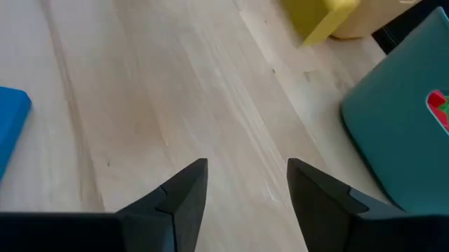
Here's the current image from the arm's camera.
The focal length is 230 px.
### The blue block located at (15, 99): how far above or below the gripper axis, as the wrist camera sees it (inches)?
Up: 1.1 in.

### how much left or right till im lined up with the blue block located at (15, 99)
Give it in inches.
Left: 4.9 in.

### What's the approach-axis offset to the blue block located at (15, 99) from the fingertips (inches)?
0.9 in.

